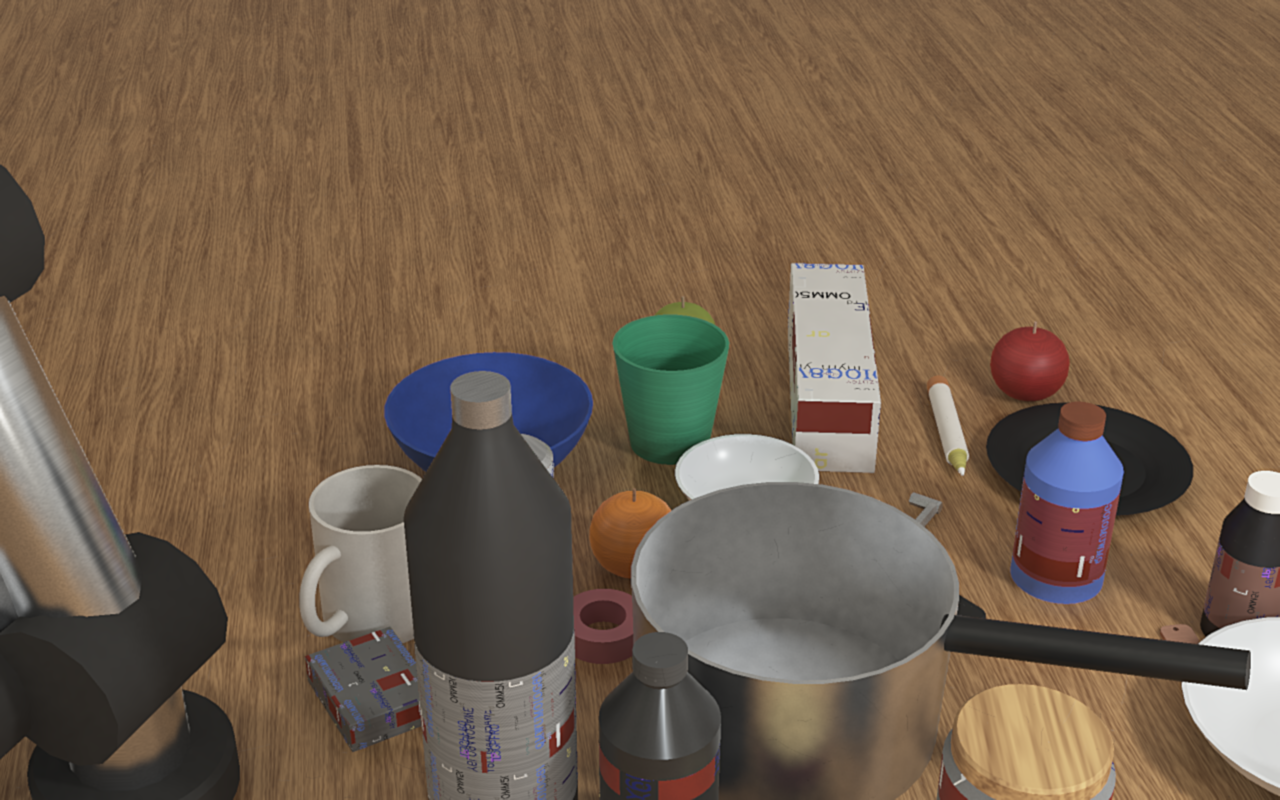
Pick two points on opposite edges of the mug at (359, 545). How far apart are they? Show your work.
Physical size ≈ 11.7 cm
Edge pixels: (355, 637), (364, 466)
Apparent size = √((364 - 355)² + (637 - 466)²) = 171 px
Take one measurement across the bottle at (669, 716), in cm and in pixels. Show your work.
Physical size ≈ 6.6 cm
Edge pixels: (599, 716), (720, 716)
Apparent size = 720 - 599 = 121 px
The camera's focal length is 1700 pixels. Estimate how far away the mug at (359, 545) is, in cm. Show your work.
Depth = focal length × physical size / apparent size = 1700 × 11.7 / 171 = 116.3 cm
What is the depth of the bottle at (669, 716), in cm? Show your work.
Depth = focal length × physical size / apparent size = 1700 × 6.6 / 121 = 92.7 cm
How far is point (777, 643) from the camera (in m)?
1.16
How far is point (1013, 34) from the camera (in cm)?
218.4
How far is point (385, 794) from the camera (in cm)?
104.1
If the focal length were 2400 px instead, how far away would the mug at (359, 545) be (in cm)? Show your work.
Depth = focal length × physical size / apparent size = 2400 × 11.7 / 171 = 164.2 cm
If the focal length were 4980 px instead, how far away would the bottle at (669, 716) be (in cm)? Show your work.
Depth = focal length × physical size / apparent size = 4980 × 6.6 / 121 = 271.6 cm
